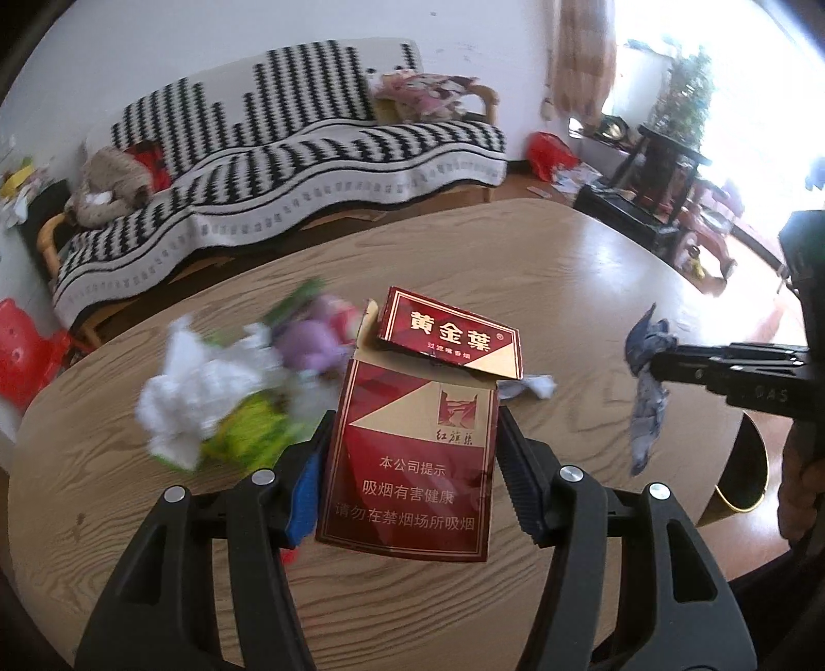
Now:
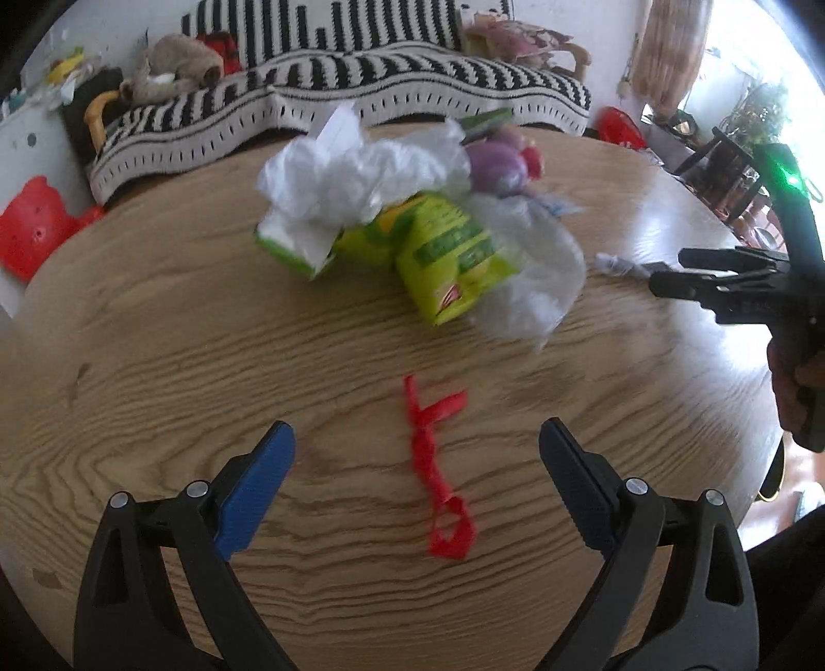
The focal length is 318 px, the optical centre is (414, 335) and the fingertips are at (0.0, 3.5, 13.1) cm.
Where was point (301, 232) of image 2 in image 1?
[177, 444]
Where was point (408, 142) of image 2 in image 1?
[227, 358]
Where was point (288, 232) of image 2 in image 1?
[169, 446]
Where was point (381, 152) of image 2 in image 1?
[199, 384]
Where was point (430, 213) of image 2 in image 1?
[243, 428]
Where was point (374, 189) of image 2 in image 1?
[205, 413]
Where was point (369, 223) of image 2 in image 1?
[210, 437]
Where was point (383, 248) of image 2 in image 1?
[223, 455]
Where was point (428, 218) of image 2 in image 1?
[240, 434]
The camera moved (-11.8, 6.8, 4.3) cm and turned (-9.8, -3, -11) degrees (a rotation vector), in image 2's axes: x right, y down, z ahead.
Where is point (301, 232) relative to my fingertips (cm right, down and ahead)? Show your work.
Same point in image 1: (177, 444)
Lens distortion: too large to triangulate
Estimated depth ≈ 14.8 cm
Right of the camera ≈ -5.7 cm
Down from the camera ≈ -5.2 cm
Offset = (right, down, depth) - fingertips = (-5.7, -5.2, 14.8) - (0.0, 3.5, 13.1) = (-5.7, -8.7, 1.7) cm
Between the fingers? no
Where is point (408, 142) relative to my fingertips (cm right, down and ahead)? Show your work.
Same point in image 1: (227, 358)
Lens distortion: too large to triangulate
Estimated depth ≈ 15.6 cm
Right of the camera ≈ -0.3 cm
Down from the camera ≈ -10.9 cm
Offset = (right, down, depth) - fingertips = (-0.3, -10.9, 15.6) - (0.0, 3.5, 13.1) = (-0.3, -14.4, 2.5) cm
Between the fingers? no
